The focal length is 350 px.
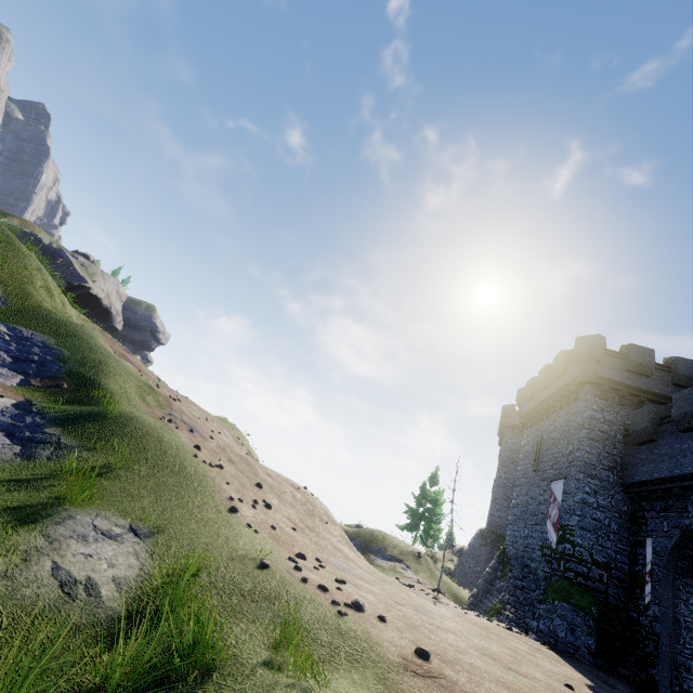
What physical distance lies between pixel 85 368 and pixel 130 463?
731 centimetres

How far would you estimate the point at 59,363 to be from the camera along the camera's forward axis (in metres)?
13.9

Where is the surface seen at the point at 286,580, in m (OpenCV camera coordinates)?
(-1.28, 4.99, 7.37)

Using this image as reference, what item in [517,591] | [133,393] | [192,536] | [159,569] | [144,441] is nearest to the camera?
[159,569]

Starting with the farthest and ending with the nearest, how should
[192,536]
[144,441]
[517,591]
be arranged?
[517,591] → [144,441] → [192,536]

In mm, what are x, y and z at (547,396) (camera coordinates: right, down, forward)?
(15008, 3762, 25891)

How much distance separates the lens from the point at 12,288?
699 inches

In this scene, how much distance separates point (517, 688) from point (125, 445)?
33.6ft

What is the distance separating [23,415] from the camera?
377 inches

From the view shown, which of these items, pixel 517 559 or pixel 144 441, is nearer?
pixel 144 441

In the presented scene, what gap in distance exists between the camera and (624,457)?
64.0 ft

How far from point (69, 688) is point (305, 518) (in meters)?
11.6

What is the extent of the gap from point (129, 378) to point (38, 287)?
9.36 m

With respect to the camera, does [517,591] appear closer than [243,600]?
No

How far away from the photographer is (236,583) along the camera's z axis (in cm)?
665

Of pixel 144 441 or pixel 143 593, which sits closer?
pixel 143 593

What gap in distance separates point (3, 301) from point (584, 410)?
1255 inches

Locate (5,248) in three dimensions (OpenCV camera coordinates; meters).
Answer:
(-18.49, -5.32, 18.81)

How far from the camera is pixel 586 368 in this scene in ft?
71.2

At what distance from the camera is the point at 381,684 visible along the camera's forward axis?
5.00 meters

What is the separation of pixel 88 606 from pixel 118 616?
43 cm

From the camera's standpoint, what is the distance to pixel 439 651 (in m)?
6.70

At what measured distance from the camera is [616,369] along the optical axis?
21.5 m
